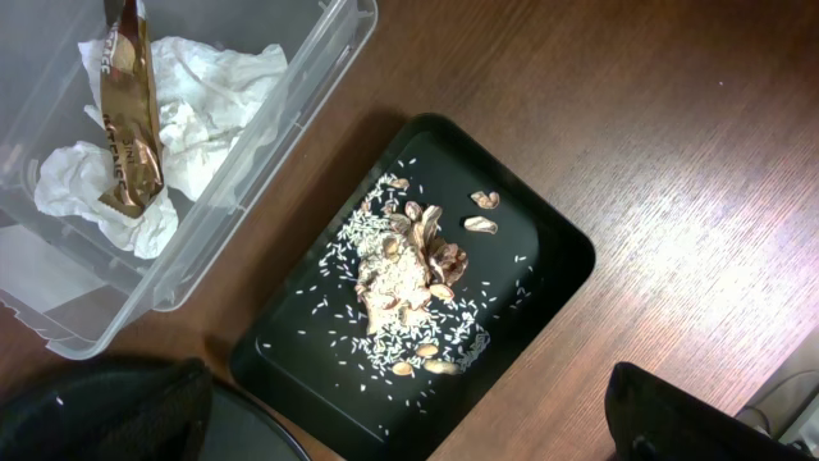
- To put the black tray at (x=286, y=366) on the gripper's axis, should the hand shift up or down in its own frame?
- Down.
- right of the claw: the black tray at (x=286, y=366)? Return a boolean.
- False
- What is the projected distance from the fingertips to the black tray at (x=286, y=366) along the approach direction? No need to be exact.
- 0.22 m.
